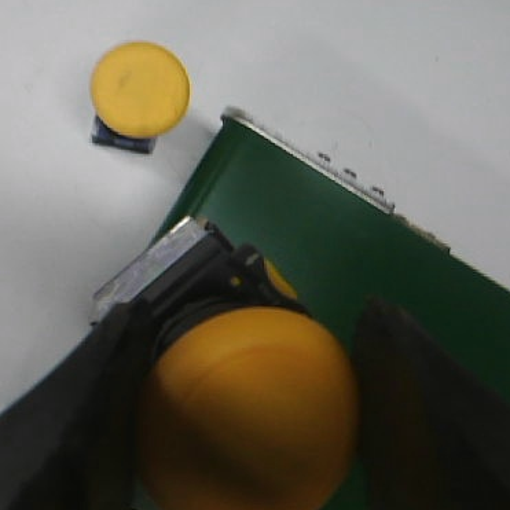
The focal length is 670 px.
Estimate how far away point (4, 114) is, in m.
0.316
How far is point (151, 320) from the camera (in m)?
0.132
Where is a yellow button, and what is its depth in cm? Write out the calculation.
Location: (140, 90)
Edges: (91, 89), (190, 89)
Size in the image = 190 - 91 = 99 px
Actual size ≈ 3.8 cm
Depth = focal length * actual size / size in the image = 670 * 3.8 / 99 = 25.7 cm
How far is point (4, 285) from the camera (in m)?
0.313
